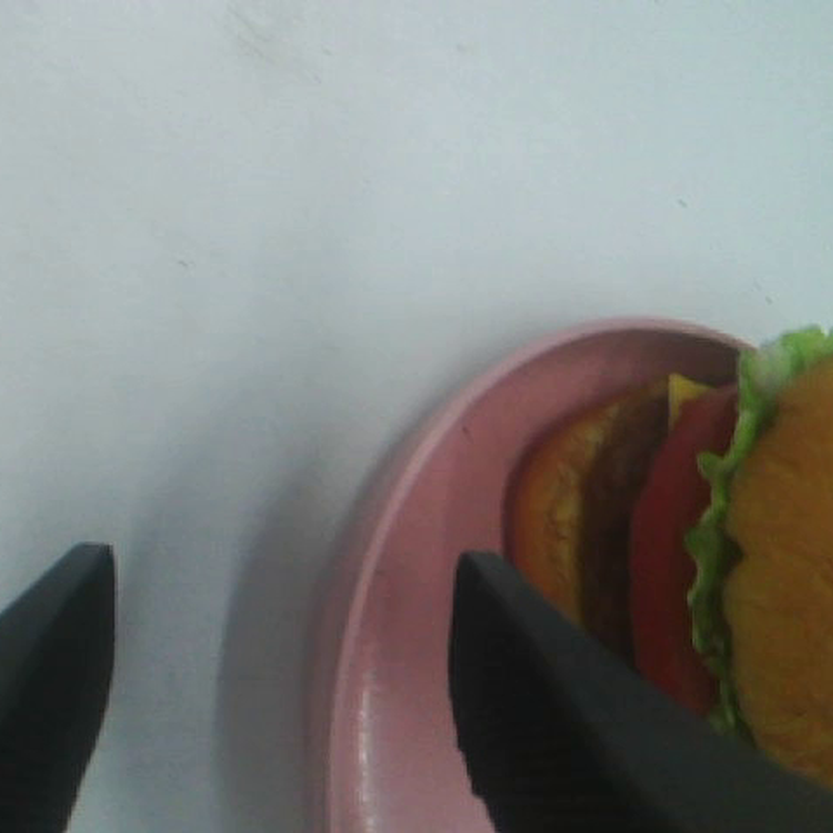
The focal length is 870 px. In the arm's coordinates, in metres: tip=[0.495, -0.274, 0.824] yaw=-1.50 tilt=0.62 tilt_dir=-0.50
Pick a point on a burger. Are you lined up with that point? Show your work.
Burger: pixel (677, 519)
Going straight down, the gripper lands at: (171, 578)
Offset right in the picture ≈ 0.083 m
Offset up in the picture ≈ 0.013 m
Picture right, in the arm's axes = (cos(yaw), sin(yaw)) = (cos(-1.50), sin(-1.50)) = (0.071, -0.997)
Picture up, in the arm's axes = (-sin(yaw), cos(yaw)) = (0.997, 0.071)
Move = offset right × picture right + offset up × picture up = 0.083 × (0.071, -0.997) + 0.013 × (0.997, 0.071) = (0.019, -0.082) m
Goal = tip + move = (0.495, -0.274) + (0.019, -0.082) = (0.514, -0.356) m
Length of the move = √(0.019² + (-0.082)²) = 0.084 m
Lined up (within 0.02 m)? 0.084 ≥ 0.02, so no
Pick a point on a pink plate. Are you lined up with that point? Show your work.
Pink plate: pixel (387, 773)
Going straight down, the gripper lands at: (171, 578)
Offset right in the picture ≈ 0.044 m
Offset up in the picture ≈ -0.040 m
Picture right, in the arm's axes = (cos(yaw), sin(yaw)) = (cos(-1.50), sin(-1.50)) = (0.071, -0.997)
Picture up, in the arm's axes = (-sin(yaw), cos(yaw)) = (0.997, 0.071)
Move = offset right × picture right + offset up × picture up = 0.044 × (0.071, -0.997) + (-0.040) × (0.997, 0.071) = (-0.037, -0.047) m
Goal = tip + move = (0.495, -0.274) + (-0.037, -0.047) = (0.458, -0.321) m
Length of the move = √((-0.037)² + (-0.047)²) = 0.060 m
Lined up (within 0.02 m)? 0.060 ≥ 0.02, so no
